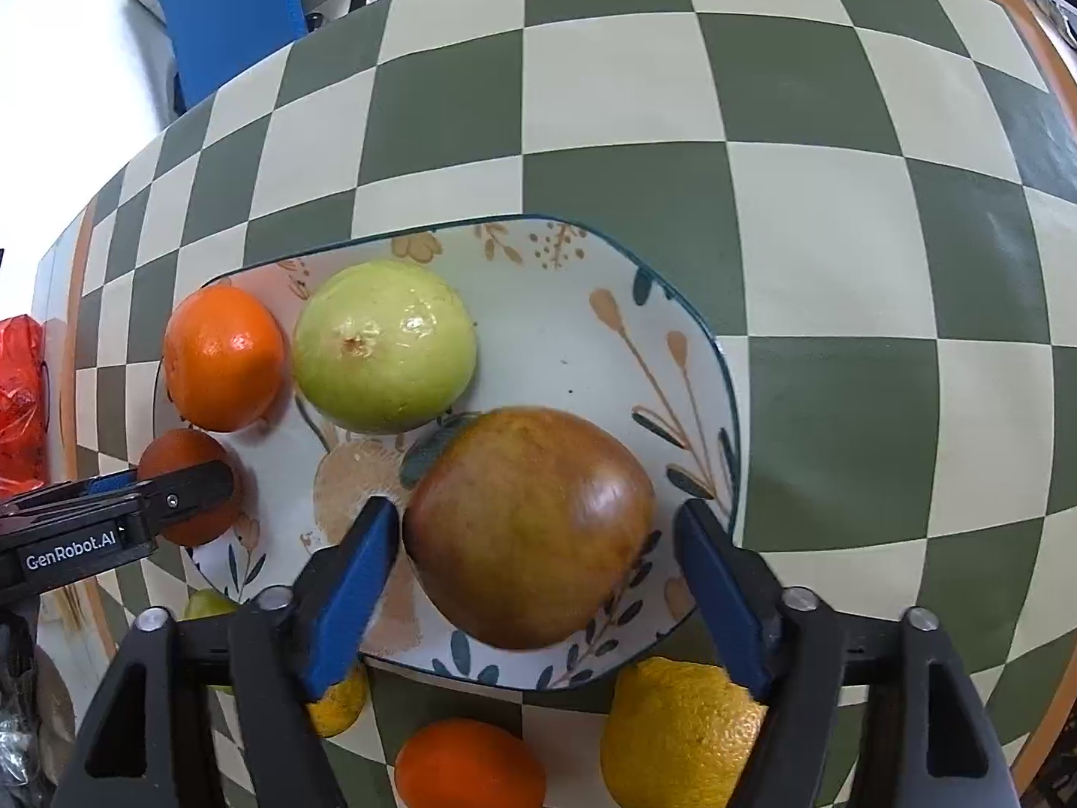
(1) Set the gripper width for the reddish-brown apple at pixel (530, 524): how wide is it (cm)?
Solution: around 5.0 centimeters
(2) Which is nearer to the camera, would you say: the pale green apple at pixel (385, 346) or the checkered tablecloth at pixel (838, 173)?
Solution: the pale green apple
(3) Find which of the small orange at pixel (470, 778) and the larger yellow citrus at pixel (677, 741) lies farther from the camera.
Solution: the small orange
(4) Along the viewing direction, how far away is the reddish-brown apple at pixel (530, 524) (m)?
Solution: around 0.092 meters
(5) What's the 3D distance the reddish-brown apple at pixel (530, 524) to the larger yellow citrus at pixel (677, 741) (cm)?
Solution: around 8.4 centimeters
